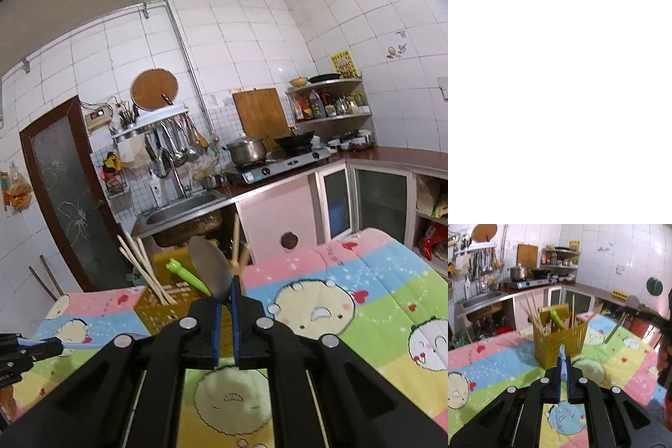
Q: Quick check: how far is the green utensil near (556, 318) from the colourful cartoon tablecloth near (494, 370)?
A: 256 millimetres
Q: Which is nearest the camera out of the spot at pixel (486, 326) and the colourful cartoon tablecloth near (494, 370)?
A: the colourful cartoon tablecloth near (494, 370)
Q: Is the spot at pixel (499, 259) less than 2000 millimetres away from where the picture was taken?
A: yes
Q: Tell me if the green utensil near (556, 318) is beyond 590 millimetres from the camera.
A: no
Q: Is the yellow slotted utensil holder near (560, 338) nearer to the camera than the spot at pixel (575, 306), or the other way round?
A: the yellow slotted utensil holder near (560, 338)
Q: How far is the yellow slotted utensil holder near (560, 338) located from the spot at pixel (628, 387)?
A: 276 millimetres
